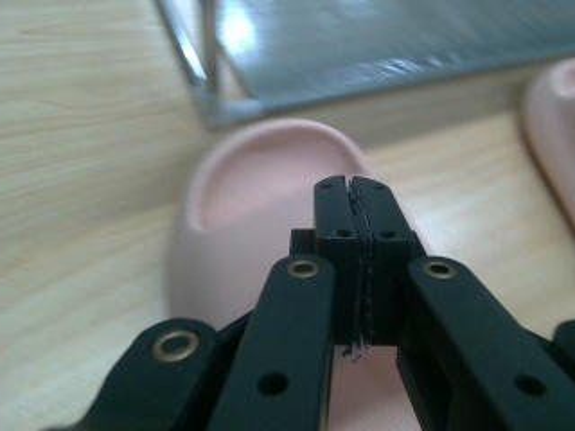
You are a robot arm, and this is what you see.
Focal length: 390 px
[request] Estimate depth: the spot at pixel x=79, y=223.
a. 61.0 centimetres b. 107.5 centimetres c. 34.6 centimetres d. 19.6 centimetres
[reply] d
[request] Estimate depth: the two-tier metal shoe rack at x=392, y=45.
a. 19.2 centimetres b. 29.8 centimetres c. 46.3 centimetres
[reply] b
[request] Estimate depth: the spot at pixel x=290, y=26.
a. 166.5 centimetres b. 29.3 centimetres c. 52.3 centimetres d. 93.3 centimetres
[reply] b
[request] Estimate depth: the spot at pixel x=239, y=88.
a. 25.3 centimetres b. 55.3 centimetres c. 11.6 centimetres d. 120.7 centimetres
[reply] a
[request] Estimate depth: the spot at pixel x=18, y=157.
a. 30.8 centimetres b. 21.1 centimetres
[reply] b
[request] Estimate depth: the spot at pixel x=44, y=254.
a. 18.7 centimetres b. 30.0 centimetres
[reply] a
